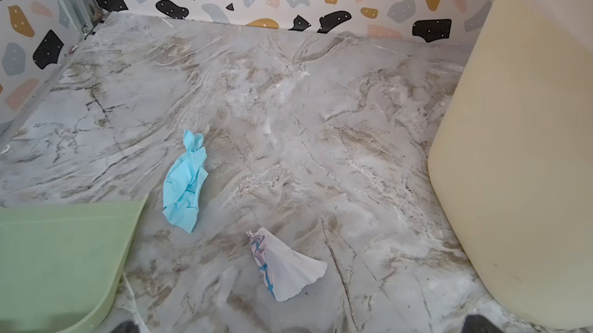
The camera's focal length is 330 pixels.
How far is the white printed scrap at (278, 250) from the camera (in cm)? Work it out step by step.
True size ≈ 5.5 cm
Opposite edges: (263, 228), (304, 286)
Size in the image = √((304 - 263)² + (286 - 228)²) = 71 px
Distance = focal length · true size / size in the image = 330 · 5.5 / 71 = 25.6 cm
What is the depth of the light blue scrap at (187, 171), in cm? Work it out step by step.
True size ≈ 8.2 cm
Opposite edges: (174, 225), (197, 134)
Size in the image = √((197 - 174)² + (225 - 134)²) = 94 px
Distance = focal length · true size / size in the image = 330 · 8.2 / 94 = 28.8 cm
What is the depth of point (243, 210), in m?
0.298
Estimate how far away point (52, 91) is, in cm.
37.8
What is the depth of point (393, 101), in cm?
39.6
